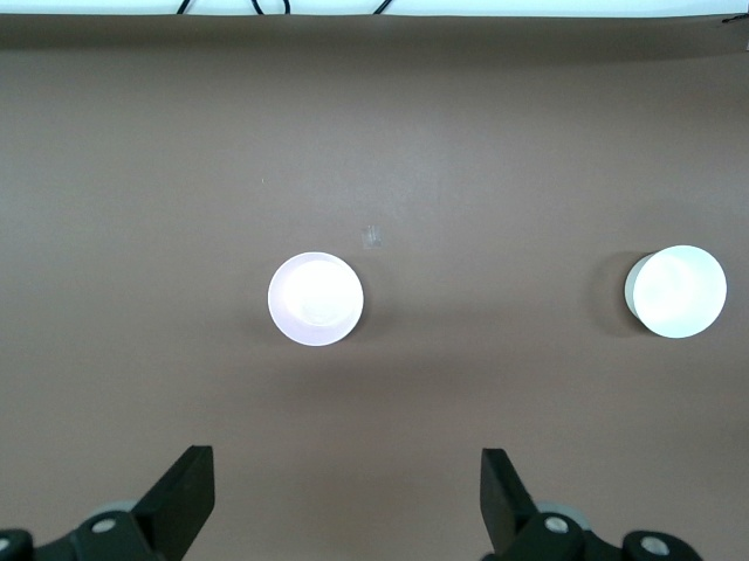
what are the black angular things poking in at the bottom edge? they look like the fingers of the robot's gripper.
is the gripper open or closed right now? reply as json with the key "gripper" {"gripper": "open"}
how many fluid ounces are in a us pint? there are 16 fluid ounces in a us pint.
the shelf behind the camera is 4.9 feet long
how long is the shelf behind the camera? 4.9 feet
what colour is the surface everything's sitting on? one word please grey
Tell me how wide the item @ 315,299 is. (Unit: cm) 12.3 cm
Quick check: how far is the white bowl @ 677,292 from the item @ 315,299 (cm)? 48.1 cm
Grasp planning: width of the white bowl @ 677,292 (cm)? 12.2 cm
